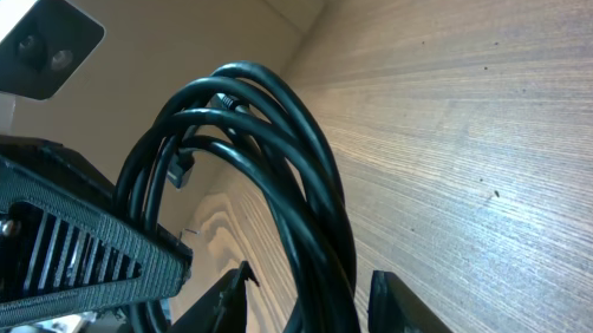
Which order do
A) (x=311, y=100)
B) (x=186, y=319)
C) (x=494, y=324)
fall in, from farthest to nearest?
(x=311, y=100), (x=494, y=324), (x=186, y=319)

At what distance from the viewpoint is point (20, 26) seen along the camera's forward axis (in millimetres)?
133

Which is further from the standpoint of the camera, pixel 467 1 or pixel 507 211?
pixel 467 1

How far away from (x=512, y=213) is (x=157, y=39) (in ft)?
2.67

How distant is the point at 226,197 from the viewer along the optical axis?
2.728 ft

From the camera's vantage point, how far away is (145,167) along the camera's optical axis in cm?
14.7

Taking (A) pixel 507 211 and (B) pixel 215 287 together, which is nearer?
(B) pixel 215 287

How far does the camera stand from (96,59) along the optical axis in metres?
0.83

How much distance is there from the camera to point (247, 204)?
0.72m

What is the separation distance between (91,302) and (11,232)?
0.04m

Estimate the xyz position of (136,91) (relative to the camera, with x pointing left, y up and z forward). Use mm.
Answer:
(359, 170, 870)

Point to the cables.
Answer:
[293, 162]

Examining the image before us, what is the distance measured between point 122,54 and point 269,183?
867mm

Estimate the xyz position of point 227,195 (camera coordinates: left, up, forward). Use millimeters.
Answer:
(147, -61, 833)

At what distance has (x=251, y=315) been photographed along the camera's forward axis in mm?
524

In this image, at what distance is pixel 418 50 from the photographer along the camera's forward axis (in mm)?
519

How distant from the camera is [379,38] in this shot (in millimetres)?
632

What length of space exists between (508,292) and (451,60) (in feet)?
0.93
